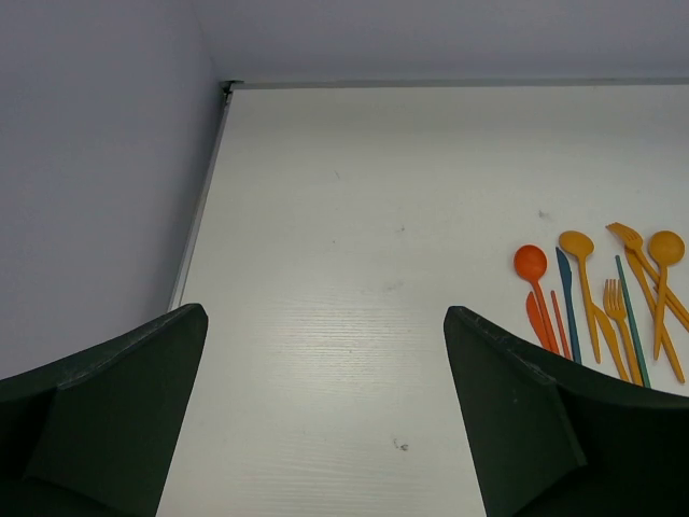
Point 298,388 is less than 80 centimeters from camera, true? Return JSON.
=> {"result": true}
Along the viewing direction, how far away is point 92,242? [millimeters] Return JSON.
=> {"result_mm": 431}
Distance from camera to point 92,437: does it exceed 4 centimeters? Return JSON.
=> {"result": true}
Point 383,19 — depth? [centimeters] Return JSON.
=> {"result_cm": 64.0}
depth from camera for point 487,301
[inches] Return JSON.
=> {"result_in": 20.2}
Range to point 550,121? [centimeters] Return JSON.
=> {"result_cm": 64.4}
